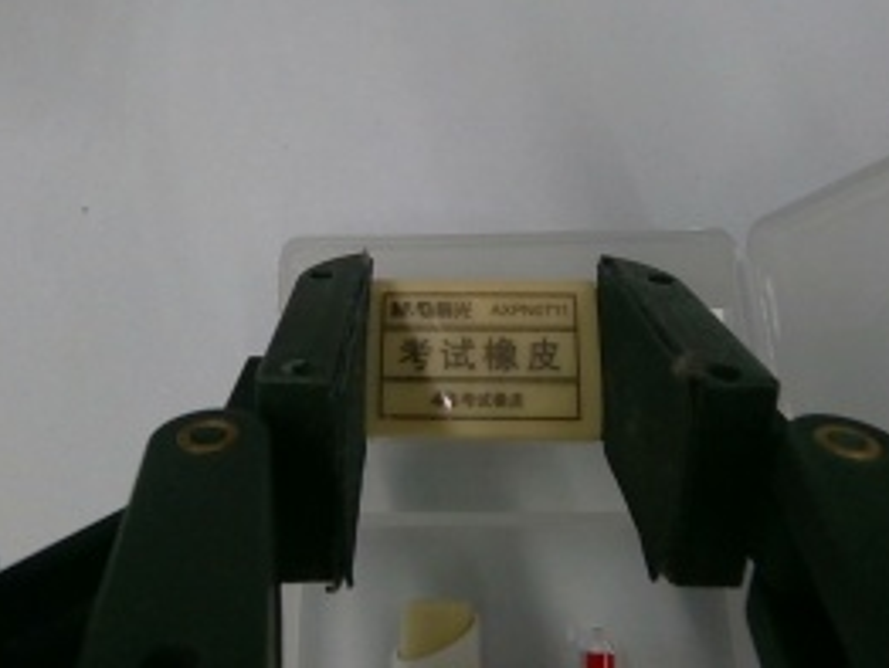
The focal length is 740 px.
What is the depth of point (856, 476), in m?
0.061
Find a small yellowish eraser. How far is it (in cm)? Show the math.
Pixel: (483, 350)
Edge pixels: (483, 283), (483, 435)
Size in pixels = 435 − 283 = 152 px
Actual size ≈ 1.8 cm
Distance = focal length × actual size ÷ size in pixels = 740 × 1.8 ÷ 152 = 8.8 cm
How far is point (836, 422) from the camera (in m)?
0.069
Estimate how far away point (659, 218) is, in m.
0.140
